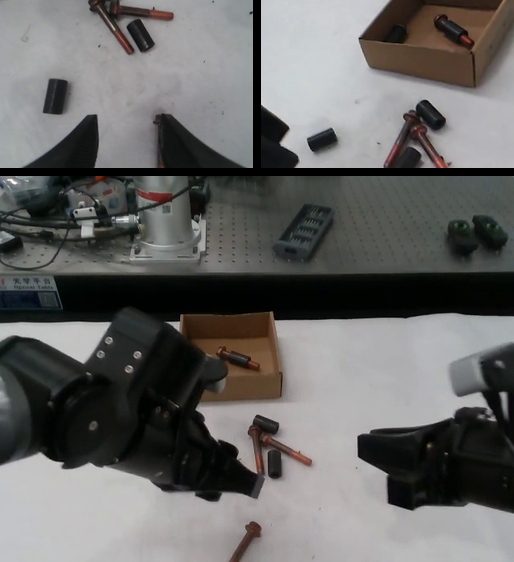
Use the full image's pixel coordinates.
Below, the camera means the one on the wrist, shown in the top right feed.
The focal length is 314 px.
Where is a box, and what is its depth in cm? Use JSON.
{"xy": [436, 54], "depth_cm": 36.1}
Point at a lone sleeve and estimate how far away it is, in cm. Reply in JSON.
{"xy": [395, 32], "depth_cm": 45.1}
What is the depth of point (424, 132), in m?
0.344
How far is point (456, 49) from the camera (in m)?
0.409
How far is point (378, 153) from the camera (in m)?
0.361
